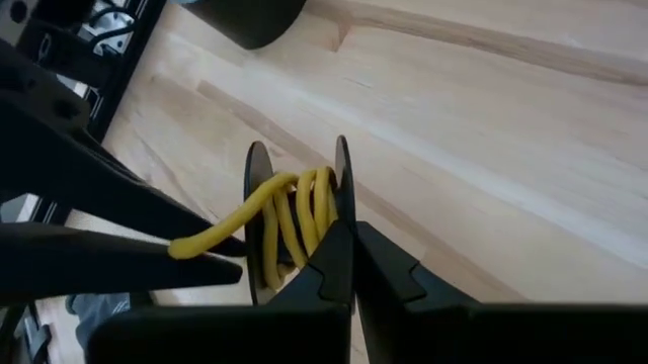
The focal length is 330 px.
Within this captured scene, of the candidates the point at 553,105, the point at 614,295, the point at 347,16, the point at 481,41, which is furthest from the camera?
the point at 347,16

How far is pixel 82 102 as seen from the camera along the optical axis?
111 millimetres

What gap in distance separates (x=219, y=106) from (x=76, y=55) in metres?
0.237

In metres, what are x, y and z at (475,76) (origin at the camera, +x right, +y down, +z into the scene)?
(0.092, -0.062, 0.197)

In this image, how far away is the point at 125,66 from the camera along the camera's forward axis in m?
0.448

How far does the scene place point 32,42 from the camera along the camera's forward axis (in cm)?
37.4

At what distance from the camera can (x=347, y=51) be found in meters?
0.254

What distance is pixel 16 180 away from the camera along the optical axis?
0.245ft

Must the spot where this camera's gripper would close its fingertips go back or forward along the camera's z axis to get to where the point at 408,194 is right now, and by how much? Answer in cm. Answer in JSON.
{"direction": "forward", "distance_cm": 9.7}

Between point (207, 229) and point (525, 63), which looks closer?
point (207, 229)

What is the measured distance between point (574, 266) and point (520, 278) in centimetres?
2.4

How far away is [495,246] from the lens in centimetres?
17.3

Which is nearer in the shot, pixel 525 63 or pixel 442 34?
pixel 525 63

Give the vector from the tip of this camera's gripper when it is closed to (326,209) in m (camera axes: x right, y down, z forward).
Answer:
(-0.009, -0.008, 0.002)

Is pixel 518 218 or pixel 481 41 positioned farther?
pixel 481 41

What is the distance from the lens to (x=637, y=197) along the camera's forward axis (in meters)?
0.146

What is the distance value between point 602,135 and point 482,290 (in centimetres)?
9.6

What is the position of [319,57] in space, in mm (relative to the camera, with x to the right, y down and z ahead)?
(-2, -101, 270)

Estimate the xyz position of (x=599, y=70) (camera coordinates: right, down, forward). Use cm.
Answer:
(13.9, -5.5, 16.3)

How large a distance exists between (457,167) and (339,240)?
132 mm

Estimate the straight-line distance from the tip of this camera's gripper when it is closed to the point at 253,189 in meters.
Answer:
0.037

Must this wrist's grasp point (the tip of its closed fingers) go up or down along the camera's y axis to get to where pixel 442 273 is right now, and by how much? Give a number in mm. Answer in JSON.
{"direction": "down", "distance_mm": 35}

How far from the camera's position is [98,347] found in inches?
1.36

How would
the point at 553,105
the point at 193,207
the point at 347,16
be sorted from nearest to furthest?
the point at 553,105, the point at 347,16, the point at 193,207

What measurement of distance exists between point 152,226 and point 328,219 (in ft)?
0.174

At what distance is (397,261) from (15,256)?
0.087m

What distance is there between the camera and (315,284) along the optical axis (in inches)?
2.49
